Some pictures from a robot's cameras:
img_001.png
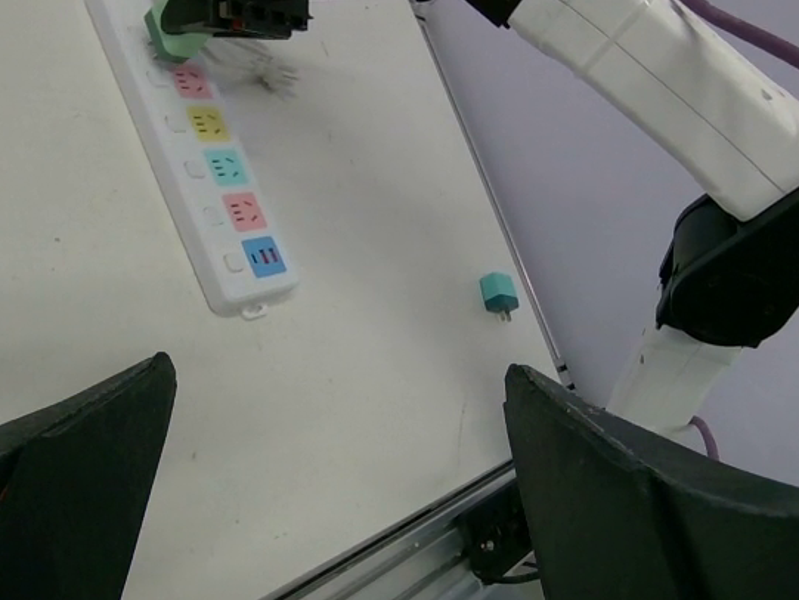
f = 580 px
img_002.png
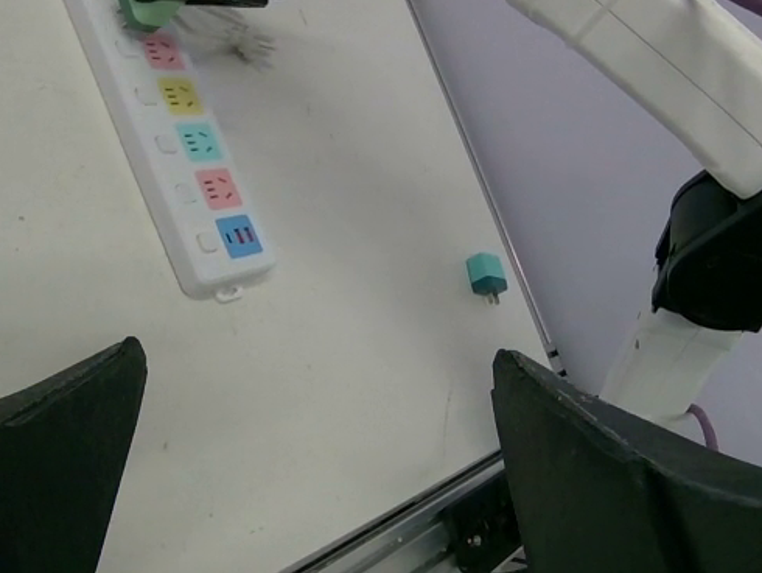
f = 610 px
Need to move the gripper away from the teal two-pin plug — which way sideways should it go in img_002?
Right.
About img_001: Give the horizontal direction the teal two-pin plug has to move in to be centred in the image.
Right.
